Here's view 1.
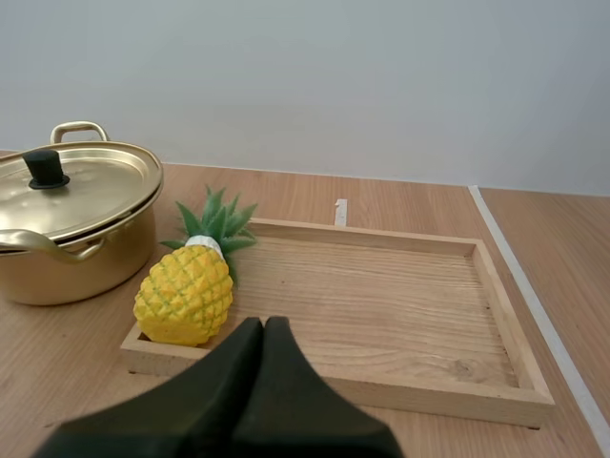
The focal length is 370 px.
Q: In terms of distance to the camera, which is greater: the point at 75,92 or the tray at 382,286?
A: The point at 75,92
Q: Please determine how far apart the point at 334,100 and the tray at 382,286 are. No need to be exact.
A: About 237 millimeters
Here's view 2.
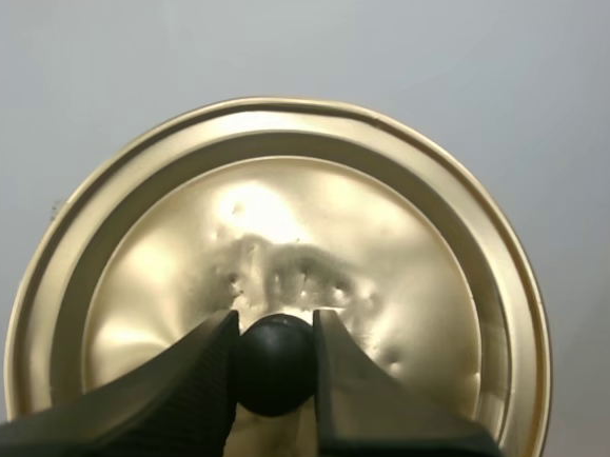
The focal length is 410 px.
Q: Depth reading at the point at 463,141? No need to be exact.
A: About 233 millimeters
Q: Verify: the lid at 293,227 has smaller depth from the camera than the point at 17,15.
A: Yes
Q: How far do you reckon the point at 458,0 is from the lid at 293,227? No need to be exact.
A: About 202 millimeters
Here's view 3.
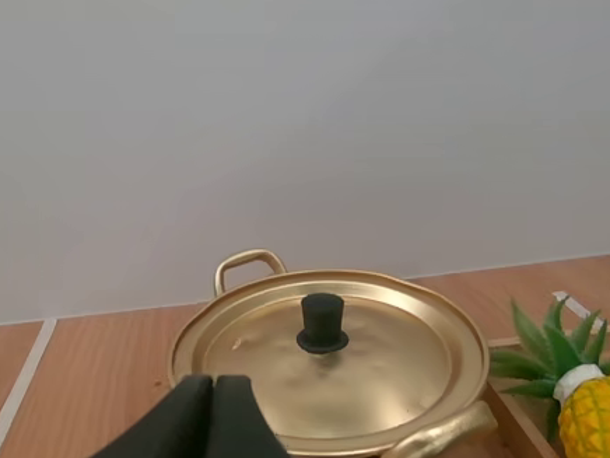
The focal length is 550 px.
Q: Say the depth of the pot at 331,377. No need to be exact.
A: About 268 millimeters
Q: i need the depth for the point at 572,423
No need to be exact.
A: About 269 millimeters
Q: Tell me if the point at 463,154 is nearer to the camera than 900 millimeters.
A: Yes
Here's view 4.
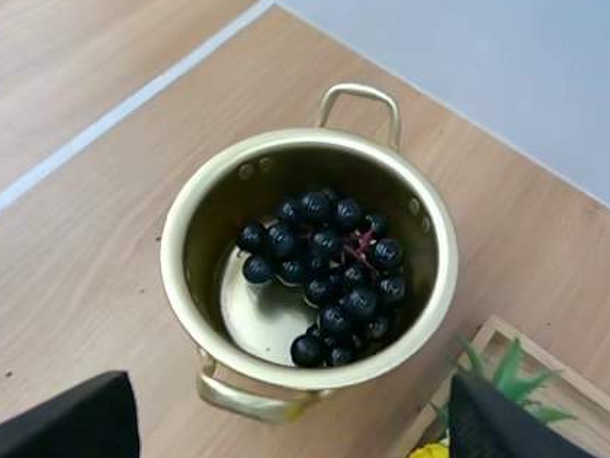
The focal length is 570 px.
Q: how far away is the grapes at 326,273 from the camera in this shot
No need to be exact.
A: About 355 millimeters
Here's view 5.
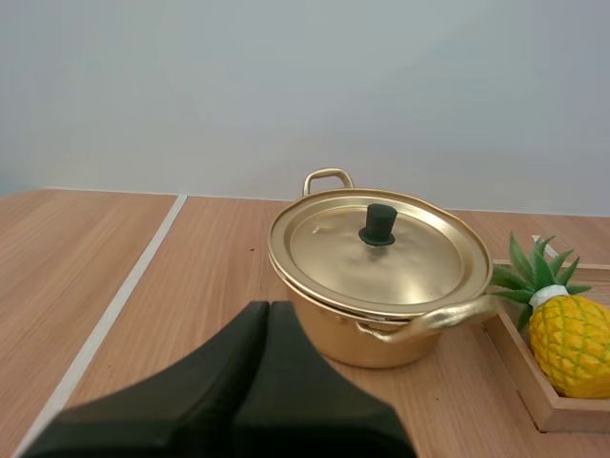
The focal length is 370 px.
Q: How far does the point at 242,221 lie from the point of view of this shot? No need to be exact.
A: About 447 millimeters
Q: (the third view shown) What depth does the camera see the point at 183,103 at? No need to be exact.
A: About 436 millimeters
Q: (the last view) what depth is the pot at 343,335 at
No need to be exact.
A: About 250 millimeters
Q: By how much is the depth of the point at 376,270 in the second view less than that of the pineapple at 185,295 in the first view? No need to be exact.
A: 75 millimeters
